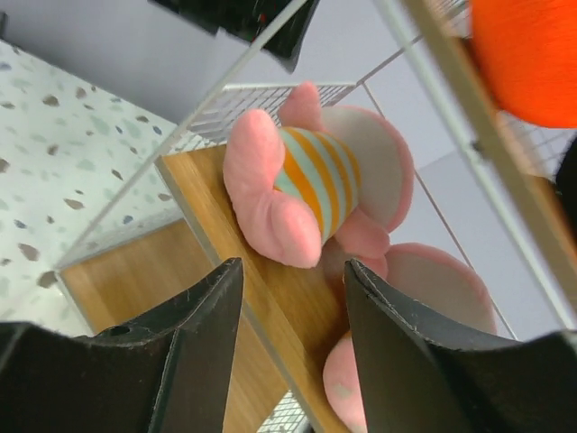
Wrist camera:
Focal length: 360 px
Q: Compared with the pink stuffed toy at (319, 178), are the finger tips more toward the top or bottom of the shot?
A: The finger tips are closer to the bottom edge than the pink stuffed toy at (319, 178).
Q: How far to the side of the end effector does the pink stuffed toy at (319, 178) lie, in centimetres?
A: Roughly 1.6 centimetres right for the pink stuffed toy at (319, 178).
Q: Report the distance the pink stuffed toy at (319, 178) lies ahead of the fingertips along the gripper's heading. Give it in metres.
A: About 0.080 metres.
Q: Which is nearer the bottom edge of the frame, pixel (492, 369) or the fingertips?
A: Pixel (492, 369) is nearer the bottom of the frame than the fingertips.
